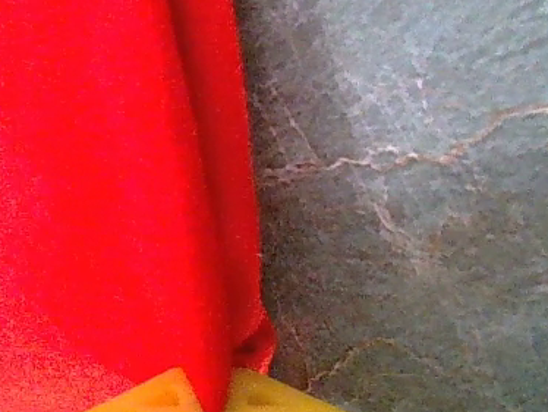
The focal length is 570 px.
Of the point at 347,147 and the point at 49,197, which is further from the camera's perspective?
the point at 49,197

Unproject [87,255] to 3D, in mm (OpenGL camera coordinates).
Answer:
(-35, -9, -104)

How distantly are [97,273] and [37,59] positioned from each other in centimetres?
4.0

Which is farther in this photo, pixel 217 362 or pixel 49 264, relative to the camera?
pixel 49 264

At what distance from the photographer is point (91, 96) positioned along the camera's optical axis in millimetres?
90

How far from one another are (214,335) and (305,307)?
0.054 ft

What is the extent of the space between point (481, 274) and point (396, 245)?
11 millimetres

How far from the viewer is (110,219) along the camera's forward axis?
3.80 inches

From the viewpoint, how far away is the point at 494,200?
2.78 inches

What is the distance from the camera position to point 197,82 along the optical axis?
83mm

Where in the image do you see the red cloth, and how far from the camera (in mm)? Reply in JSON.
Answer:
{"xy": [8, 129], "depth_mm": 104}

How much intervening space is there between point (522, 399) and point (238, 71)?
0.057 meters

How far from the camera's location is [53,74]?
0.306 feet

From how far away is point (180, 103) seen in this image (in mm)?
82

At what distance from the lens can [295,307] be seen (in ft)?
0.311

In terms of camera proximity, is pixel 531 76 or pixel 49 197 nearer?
pixel 531 76

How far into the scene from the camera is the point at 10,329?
124 millimetres

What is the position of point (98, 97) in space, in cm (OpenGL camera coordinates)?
(-2.8, 1.7, -8.9)
